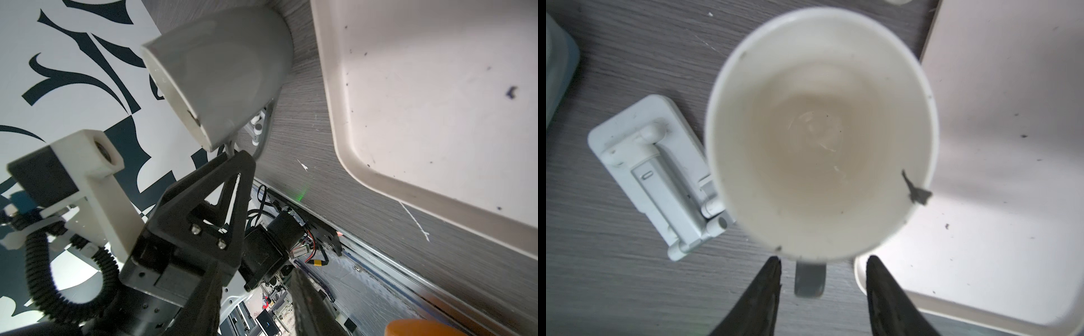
> right of the claw: the white plastic fixture at (x=656, y=174)?
no
> What is the distance between the camera and the white plastic fixture at (x=656, y=174), in millimetres? Use a full sentence.
From where the picture was taken, the white plastic fixture at (x=656, y=174) is about 134 millimeters away.
> lateral offset of the beige tray at (x=997, y=146) from the gripper fingers, in millimetres? Use a full sentence.
In the left-right direction, the beige tray at (x=997, y=146) is displaced from the claw by 169 millimeters to the right.
> how far up or down should you move the gripper, in its own frame, to line up on the beige tray at (x=997, y=146), in millimetres? Use a full sentence.
In the wrist camera image, the vertical offset of the beige tray at (x=997, y=146) from the gripper's pointing line is 19 millimeters up.
